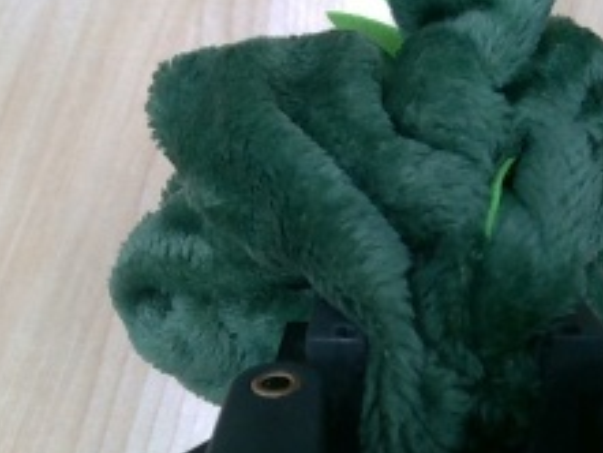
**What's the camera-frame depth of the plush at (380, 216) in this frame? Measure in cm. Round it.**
8 centimetres

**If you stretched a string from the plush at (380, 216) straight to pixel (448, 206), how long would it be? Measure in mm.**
9 millimetres

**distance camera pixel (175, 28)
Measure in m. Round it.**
0.27 metres

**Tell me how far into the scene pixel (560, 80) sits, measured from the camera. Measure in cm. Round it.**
8 centimetres

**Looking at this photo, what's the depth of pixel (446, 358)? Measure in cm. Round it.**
8 centimetres

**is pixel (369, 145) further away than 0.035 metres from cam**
Yep

